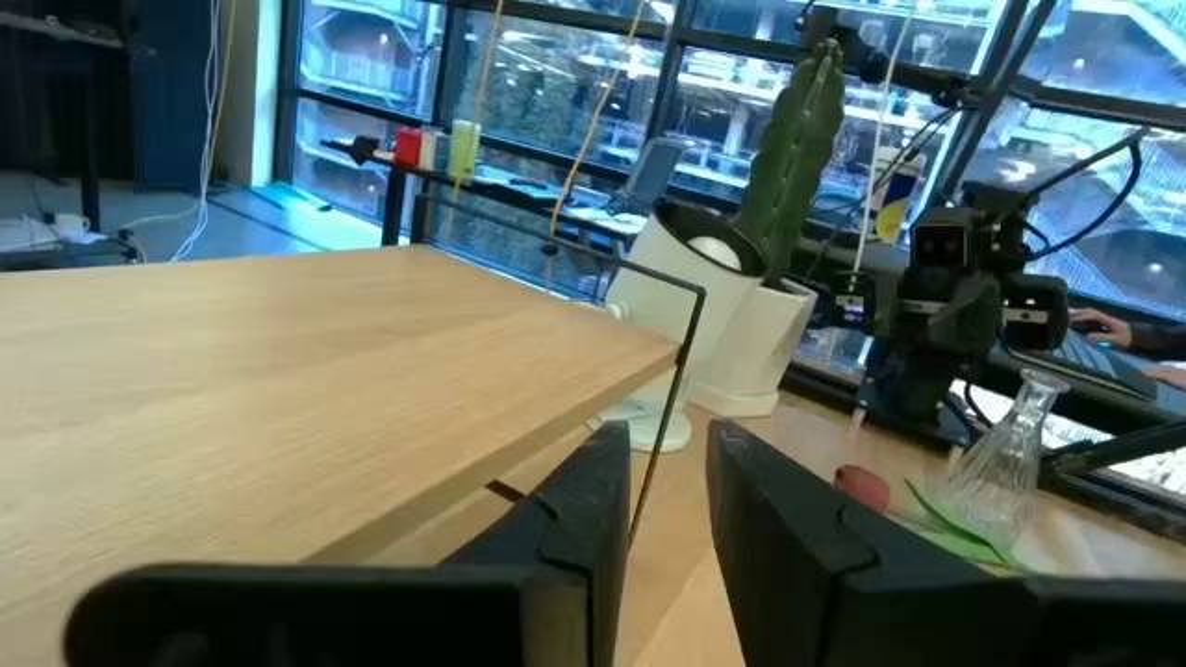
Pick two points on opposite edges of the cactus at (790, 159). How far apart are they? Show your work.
True size ≈ 6.5 cm
Opposite edges: (761, 148), (821, 171)
Apparent size = √((821 - 761)² + (171 - 148)²) = 64 px
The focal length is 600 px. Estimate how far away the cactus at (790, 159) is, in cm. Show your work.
Depth = focal length × true size / apparent size = 600 × 6.5 / 64 = 60.9 cm
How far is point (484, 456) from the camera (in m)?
0.18
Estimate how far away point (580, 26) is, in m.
3.53
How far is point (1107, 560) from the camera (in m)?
0.53
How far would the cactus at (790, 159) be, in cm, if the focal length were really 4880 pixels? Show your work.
Depth = focal length × true size / apparent size = 4880 × 6.5 / 64 = 495.6 cm
